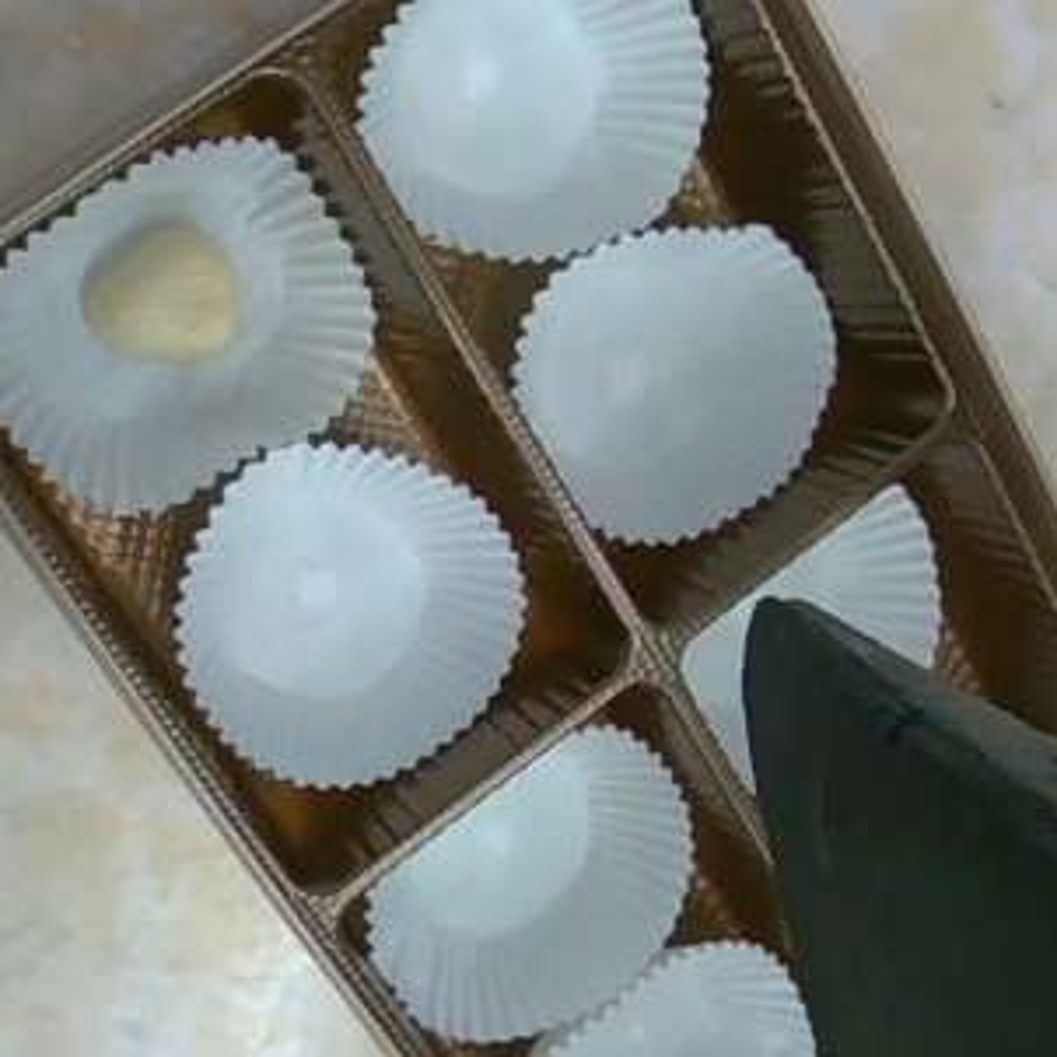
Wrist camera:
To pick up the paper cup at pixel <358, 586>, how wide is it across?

Around 7.7 cm.

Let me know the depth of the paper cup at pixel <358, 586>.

Around 34.3 cm.

